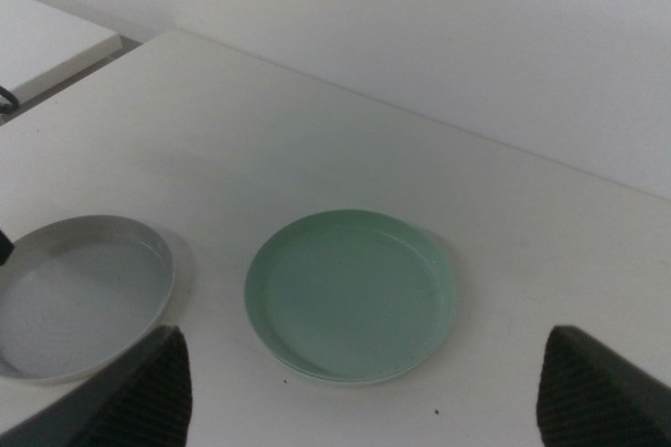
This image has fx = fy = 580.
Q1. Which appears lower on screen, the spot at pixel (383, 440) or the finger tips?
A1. In the 2D image, the spot at pixel (383, 440) appears lower than the finger tips.

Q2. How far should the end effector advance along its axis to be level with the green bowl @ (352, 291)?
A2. 0.378 metres more.

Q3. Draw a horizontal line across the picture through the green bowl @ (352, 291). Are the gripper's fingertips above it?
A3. No.

